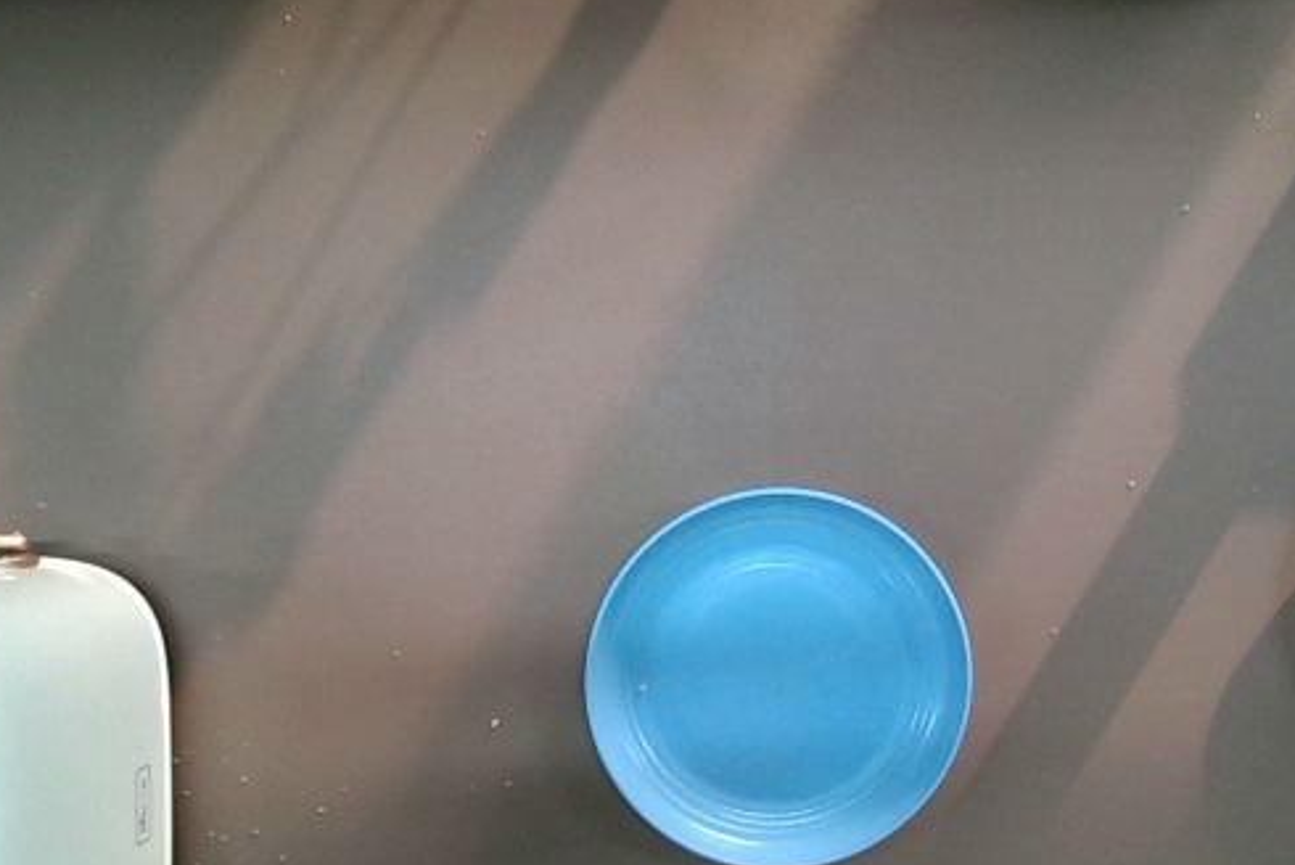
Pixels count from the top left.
Give the depth of the blue plate at (780,678) relative to the camera. Give it in millimetres.
545 mm
distance from the white toaster at (9,800) to the blue plate at (780,678)? Give it in millimetres.
348 mm
Looking at the blue plate at (780,678), how wide is it? Give it in millimetres.
199 mm
What's the depth of the white toaster at (9,800) in this frame? Give it in millimetres.
394 mm
